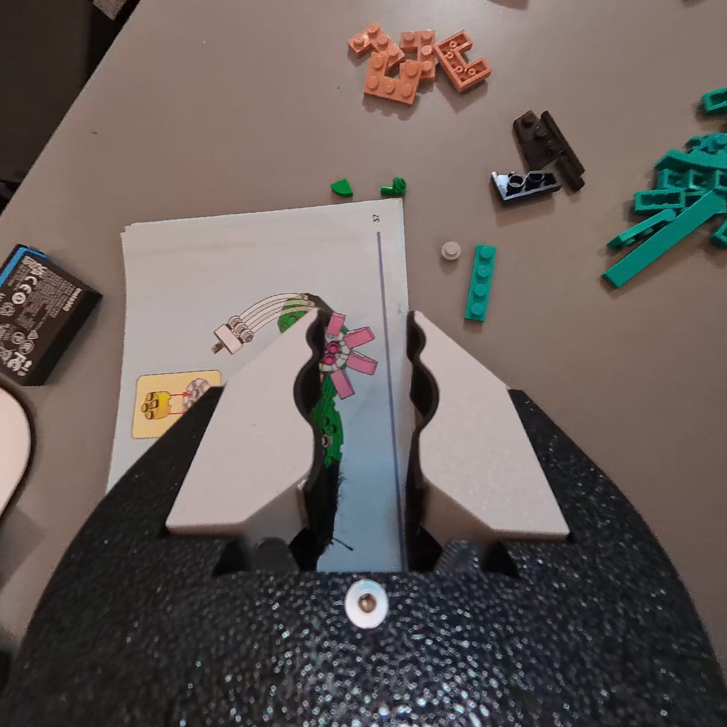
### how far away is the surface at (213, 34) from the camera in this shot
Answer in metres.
Around 0.177 m.

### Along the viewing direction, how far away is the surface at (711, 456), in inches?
The depth is 5.4 in.

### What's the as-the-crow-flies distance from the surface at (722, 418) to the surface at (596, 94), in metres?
The distance is about 0.143 m.

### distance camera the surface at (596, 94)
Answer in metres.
Depth: 0.155 m.

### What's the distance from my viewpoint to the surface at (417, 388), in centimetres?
The camera is 10.6 cm from the surface at (417, 388).

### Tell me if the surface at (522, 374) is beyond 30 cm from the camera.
no

